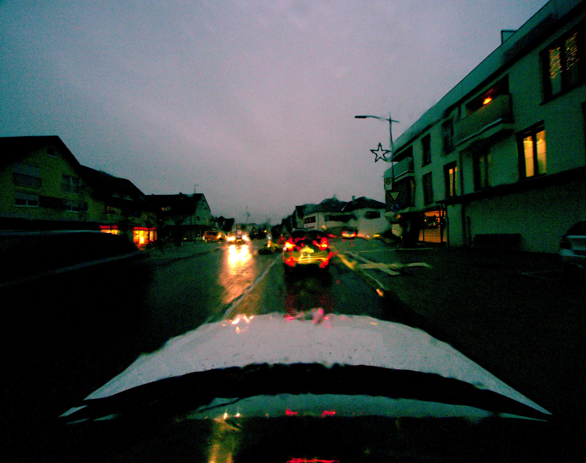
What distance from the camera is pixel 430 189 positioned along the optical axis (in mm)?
17704

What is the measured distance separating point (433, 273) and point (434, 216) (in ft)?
42.7

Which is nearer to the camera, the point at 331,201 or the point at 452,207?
the point at 452,207

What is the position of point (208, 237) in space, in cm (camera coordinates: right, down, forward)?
(-1638, 135, 4063)

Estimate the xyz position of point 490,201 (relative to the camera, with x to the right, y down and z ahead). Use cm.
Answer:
(1086, -160, 1229)

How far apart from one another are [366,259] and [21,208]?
32.0 m

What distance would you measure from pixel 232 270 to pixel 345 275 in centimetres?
430

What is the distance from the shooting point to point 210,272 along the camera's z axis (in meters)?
8.11

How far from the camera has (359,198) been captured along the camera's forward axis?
59.0 m

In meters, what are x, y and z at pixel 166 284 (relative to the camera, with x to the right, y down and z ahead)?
(-3.72, 1.54, 6.25)

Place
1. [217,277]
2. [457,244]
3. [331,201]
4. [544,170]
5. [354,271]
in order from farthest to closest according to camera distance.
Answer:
[331,201] > [457,244] > [544,170] > [354,271] > [217,277]

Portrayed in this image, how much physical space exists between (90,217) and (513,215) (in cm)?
2812

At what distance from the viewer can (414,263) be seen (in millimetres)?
8463

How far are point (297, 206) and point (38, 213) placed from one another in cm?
3045

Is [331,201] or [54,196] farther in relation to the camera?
[331,201]

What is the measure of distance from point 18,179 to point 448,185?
38.0 m

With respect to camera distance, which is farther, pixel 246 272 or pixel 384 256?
pixel 384 256

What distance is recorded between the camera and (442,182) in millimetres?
16117

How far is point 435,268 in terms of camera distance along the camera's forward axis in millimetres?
7300

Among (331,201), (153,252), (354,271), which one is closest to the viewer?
(153,252)

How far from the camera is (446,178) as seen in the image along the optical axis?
15.8 meters

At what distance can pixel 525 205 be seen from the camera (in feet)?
34.4

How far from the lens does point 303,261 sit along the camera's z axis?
774 cm
